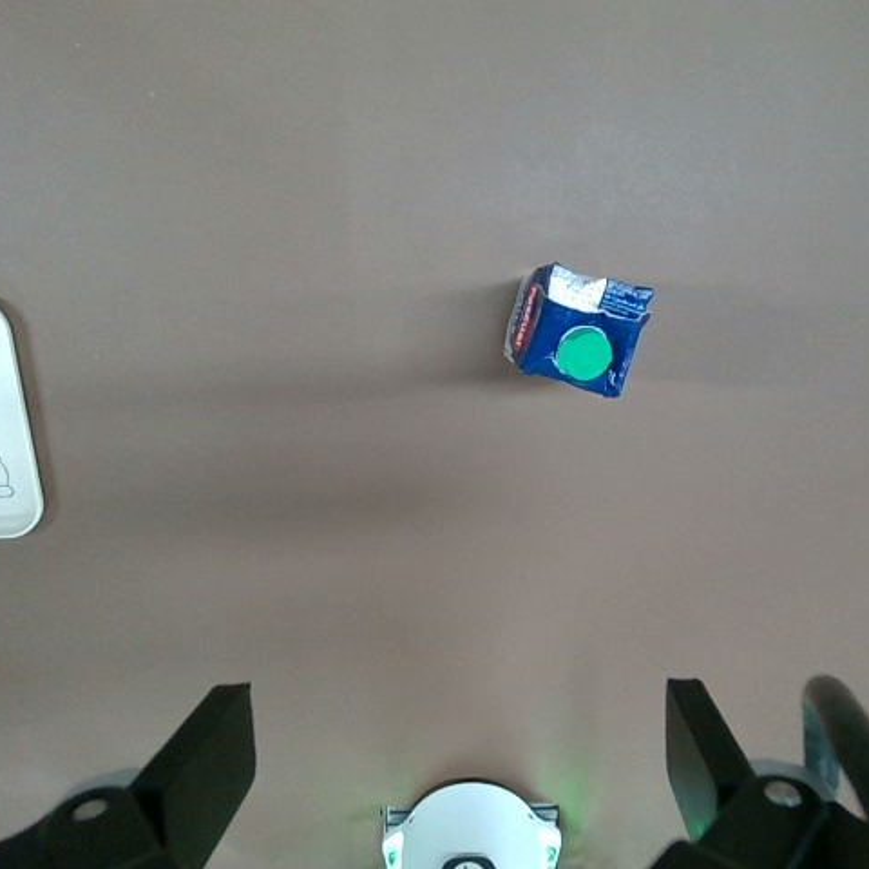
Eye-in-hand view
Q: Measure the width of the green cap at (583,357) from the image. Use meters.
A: 0.034 m
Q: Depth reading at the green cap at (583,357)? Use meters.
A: 0.425 m
